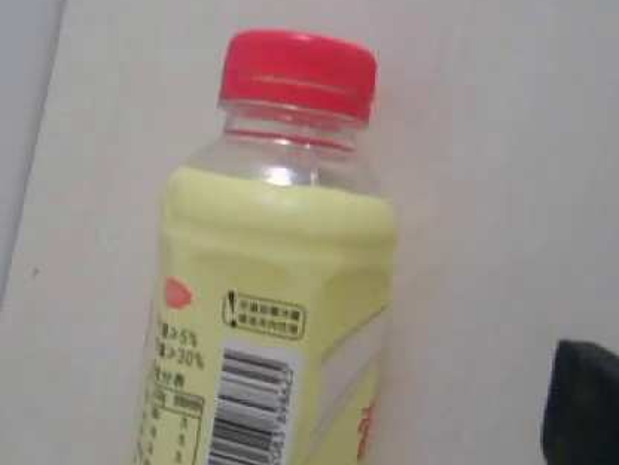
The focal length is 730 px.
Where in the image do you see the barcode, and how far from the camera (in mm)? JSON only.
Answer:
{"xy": [250, 425], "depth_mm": 169}

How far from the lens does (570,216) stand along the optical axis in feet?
0.648

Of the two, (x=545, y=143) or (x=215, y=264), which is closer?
(x=215, y=264)

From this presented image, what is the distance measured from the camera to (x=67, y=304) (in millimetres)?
269

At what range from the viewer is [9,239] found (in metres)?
0.275

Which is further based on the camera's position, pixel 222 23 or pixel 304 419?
pixel 222 23

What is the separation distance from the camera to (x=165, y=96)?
0.249 meters

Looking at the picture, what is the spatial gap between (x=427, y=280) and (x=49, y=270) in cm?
14.4

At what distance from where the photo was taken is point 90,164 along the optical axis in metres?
0.263

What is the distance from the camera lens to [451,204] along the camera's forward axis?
21.0cm

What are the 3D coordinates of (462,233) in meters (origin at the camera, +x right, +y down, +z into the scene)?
(0.043, 0.000, 0.209)

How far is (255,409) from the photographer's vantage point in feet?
0.552

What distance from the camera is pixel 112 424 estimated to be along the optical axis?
26.2 centimetres

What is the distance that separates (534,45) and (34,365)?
208mm

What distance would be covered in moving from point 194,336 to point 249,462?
0.031 metres

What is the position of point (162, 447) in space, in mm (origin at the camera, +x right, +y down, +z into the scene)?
(-35, 50, 173)

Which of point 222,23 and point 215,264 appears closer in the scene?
point 215,264

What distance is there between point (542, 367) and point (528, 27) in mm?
90
